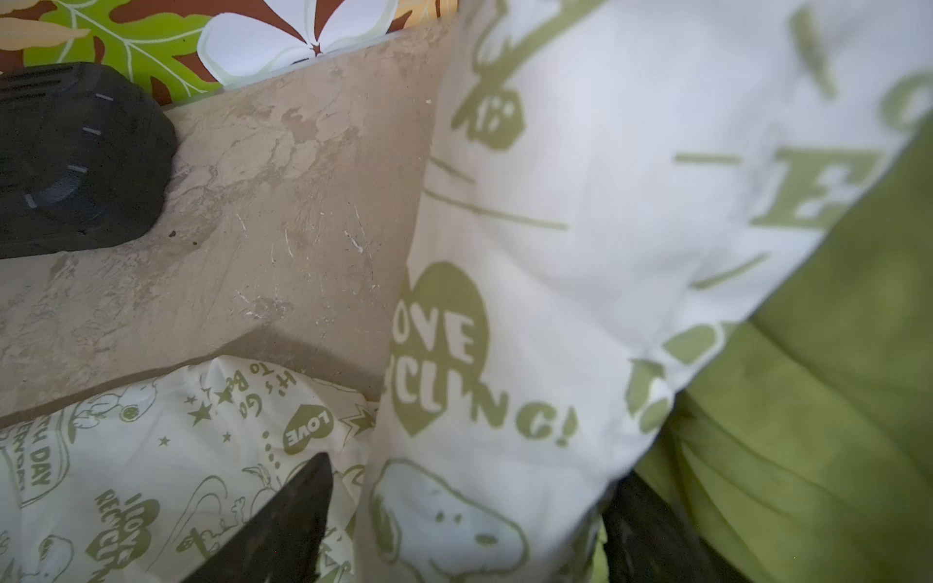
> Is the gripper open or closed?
Open, with fabric between its fingers
> What translation of the gripper, in its own frame, lands the fingertips on the point at (581, 241)? (in m) Answer in a sentence.
Move the gripper 0.02 m right, 0.07 m up and 0.01 m back.
> Along the approach direction, how far must the gripper still advance to reach the black case at (76, 151)? (in m) Tell me briefly.
Roughly 0.19 m ahead of the tips.
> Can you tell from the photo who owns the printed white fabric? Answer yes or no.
No
> how far up or down should you move the gripper, in its own frame, to line up on the black case at (76, 151)? (in m) Tell me briefly.
Shift 0.06 m up to line up.
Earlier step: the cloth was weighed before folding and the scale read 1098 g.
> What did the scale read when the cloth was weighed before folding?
The scale read 1098 g.
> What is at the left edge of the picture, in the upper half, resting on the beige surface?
A black object with rounded corners
